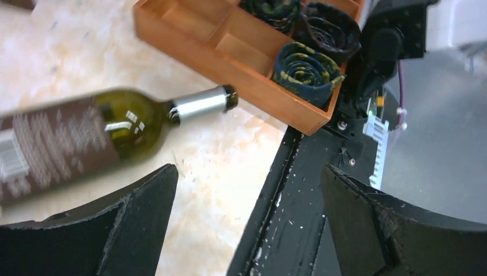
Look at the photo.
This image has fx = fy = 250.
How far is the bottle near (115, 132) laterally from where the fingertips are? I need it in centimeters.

10.3cm to the left

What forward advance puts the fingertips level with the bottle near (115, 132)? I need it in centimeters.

4.6cm

